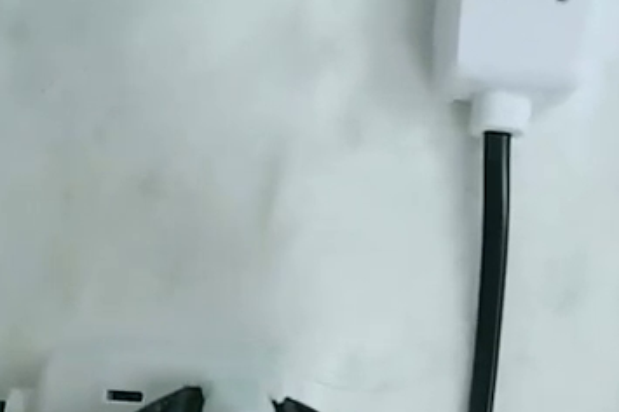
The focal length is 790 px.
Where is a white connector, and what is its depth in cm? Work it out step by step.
Position in the image: (515, 2)
Edge pixels: (438, 11), (590, 24)
Size in pixels = √((590 − 438)² + (24 − 11)²) = 153 px
Actual size ≈ 2.7 cm
Depth = focal length × actual size / size in pixels = 790 × 2.7 / 153 = 13.9 cm
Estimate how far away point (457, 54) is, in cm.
14.5
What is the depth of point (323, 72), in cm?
16.4
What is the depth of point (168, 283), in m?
0.166
